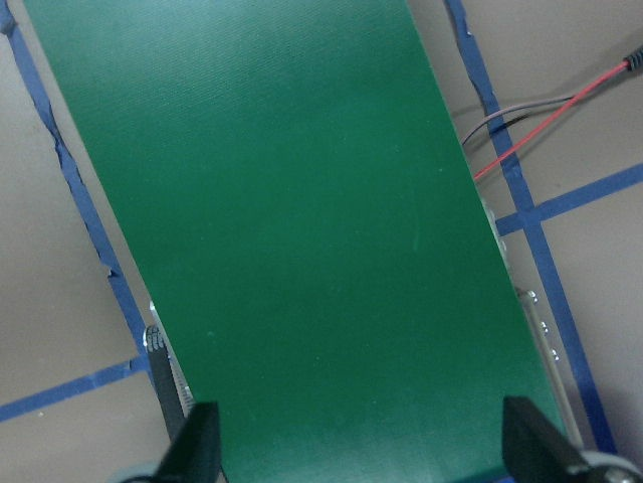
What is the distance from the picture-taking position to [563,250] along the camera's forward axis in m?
0.264

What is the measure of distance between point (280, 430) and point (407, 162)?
129 mm

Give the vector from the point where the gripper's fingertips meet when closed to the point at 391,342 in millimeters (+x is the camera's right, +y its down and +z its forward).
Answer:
(17, -14, 42)

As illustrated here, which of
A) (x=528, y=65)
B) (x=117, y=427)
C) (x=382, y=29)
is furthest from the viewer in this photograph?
(x=117, y=427)

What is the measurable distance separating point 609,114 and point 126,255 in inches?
11.30

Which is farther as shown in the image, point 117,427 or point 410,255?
point 117,427

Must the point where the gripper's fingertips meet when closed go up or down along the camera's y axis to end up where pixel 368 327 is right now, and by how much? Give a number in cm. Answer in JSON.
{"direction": "up", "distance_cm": 2.0}

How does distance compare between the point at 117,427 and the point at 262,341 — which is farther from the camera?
the point at 117,427

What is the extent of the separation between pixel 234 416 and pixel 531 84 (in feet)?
0.754

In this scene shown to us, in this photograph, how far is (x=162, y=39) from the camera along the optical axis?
19.5cm

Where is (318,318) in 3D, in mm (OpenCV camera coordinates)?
(-2, 33, 203)

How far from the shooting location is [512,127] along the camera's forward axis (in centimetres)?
25.9

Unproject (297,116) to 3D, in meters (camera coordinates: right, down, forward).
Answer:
(-0.011, -0.052, 0.196)

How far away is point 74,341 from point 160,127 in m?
0.165

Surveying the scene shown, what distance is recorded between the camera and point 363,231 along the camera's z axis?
0.198 meters

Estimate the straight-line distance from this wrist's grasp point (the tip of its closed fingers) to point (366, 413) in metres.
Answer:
0.049

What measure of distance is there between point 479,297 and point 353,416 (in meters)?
0.076

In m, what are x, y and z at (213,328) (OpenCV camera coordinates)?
(-0.048, 0.038, 0.206)

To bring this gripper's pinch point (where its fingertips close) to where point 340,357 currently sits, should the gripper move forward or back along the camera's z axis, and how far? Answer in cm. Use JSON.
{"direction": "forward", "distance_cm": 4.4}

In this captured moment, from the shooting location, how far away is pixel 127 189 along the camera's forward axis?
0.661 feet

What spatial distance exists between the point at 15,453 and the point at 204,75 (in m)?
0.273

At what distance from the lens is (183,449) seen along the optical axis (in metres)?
0.117

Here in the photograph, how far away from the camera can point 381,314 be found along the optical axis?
7.93 inches

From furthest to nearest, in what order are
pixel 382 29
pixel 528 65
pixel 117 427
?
pixel 117 427, pixel 528 65, pixel 382 29

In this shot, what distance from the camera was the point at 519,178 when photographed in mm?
261

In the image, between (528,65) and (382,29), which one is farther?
(528,65)

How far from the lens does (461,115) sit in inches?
10.23
